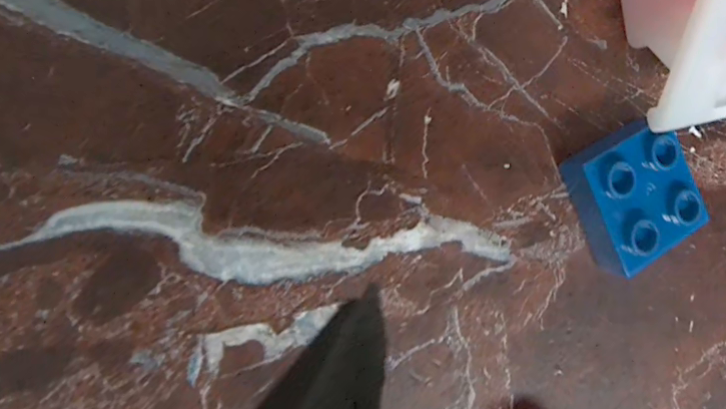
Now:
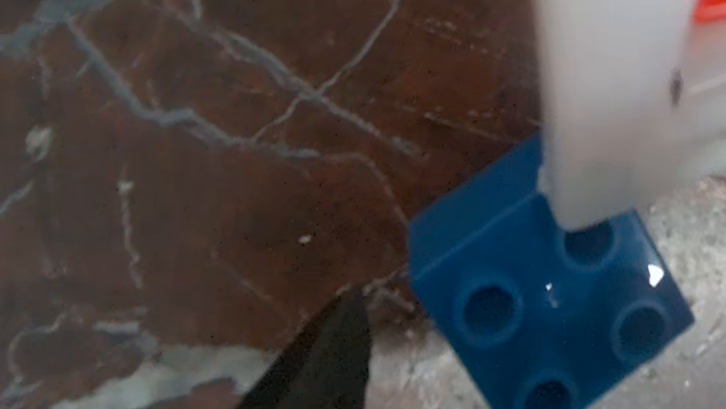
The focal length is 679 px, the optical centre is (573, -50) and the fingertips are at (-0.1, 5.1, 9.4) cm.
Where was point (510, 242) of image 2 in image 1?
[630, 152]
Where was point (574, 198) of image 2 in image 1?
[681, 99]
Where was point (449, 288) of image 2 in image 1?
[604, 169]
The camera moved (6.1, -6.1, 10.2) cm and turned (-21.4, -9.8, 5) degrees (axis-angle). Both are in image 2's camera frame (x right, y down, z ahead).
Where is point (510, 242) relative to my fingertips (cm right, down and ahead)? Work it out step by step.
In image 1: (630, 152)
Lens distortion: small
Corrected for the turn = (630, 152) rotated by (21.4, 9.8, -5) degrees = (753, -116)
Shift in y = -116 - 242 = -358 px
Pixels from centre = -116 - (-50) = -66 px
Depth = (focal length * move down - pixels from centre * move ahead) / shift = (679 * (-6.1) - (-66) * 10.2) / (-358) = (-4141.9 - (-673.2)) / (-358) = -3468.7 / (-358) = 9.7 cm
Right of the camera ≈ -0.9 cm
Down from the camera ≈ 3.9 cm
From the fingertips = (right, down, depth) - fingertips = (-0.9, 3.9, 9.7) - (-0.1, 5.1, 9.4) = (-0.8, -1.2, 0.3) cm
Between the fingers? maybe
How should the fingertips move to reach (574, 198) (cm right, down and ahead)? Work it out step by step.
In image 1: (681, 99)
Lens distortion: small
Corrected for the turn = (681, 99) rotated by (21.4, 9.8, -5) degrees = (806, -173)
Shift in y = -173 - 198 = -371 px
Pixels from centre = -173 - (-50) = -123 px
Depth = (focal length * move down - pixels from centre * move ahead) / shift = (679 * (-6.1) - (-123) * 10.2) / (-371) = (-4141.9 - (-1254.6)) / (-371) = -2887.3 / (-371) = 7.8 cm
Right of the camera = (x - centre x) * depth / focal length = (574 - 573) * 7.8 / 679 = 0.0 cm
Down from the camera = (y - centre y) * depth / focal length = (198 - (-50)) * 7.8 / 679 = 2.8 cm
From the fingertips = (right, down, depth) - fingertips = (0.0, 2.8, 7.8) - (-0.1, 5.1, 9.4) = (0.1, -2.3, -1.6) cm
Between the fingers? no
